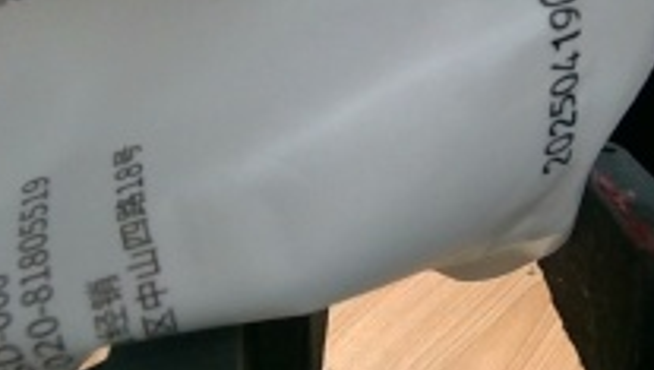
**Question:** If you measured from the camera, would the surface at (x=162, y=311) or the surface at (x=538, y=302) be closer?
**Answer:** the surface at (x=162, y=311)

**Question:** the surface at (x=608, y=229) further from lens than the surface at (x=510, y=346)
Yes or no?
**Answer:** no

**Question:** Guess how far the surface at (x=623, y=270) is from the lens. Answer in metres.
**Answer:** about 0.074 m

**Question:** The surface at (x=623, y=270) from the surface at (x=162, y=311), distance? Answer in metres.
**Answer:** about 0.048 m

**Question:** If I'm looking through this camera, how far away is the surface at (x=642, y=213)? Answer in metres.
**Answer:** about 0.076 m

